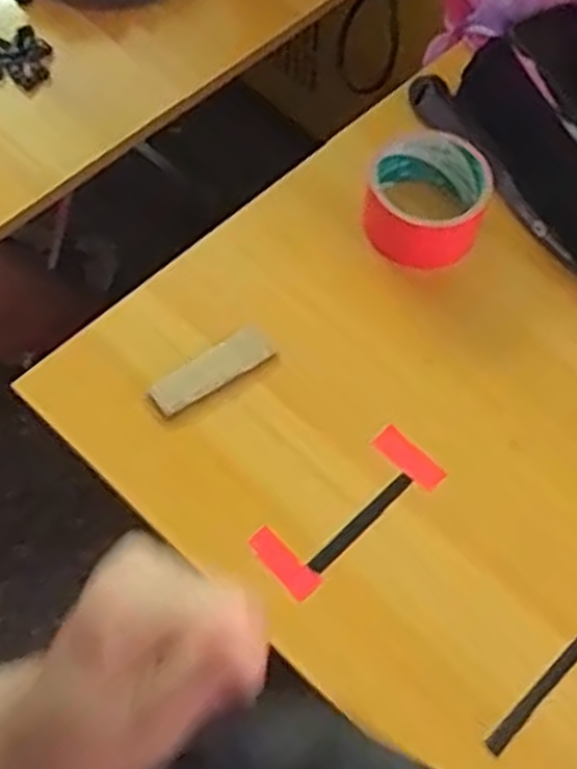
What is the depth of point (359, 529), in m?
0.50
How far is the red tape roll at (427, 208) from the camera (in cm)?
58.9
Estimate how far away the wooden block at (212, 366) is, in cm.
53.8
